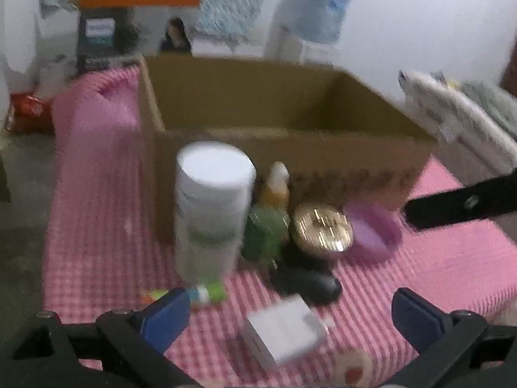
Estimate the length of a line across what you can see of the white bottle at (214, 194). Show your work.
True size ≈ 11.3 cm
Opposite edges: (210, 284), (217, 142)
Size in the image = √((217 - 210)² + (284 - 142)²) = 142 px
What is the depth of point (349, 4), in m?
1.884
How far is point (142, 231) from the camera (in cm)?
31.2
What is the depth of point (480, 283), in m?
0.374
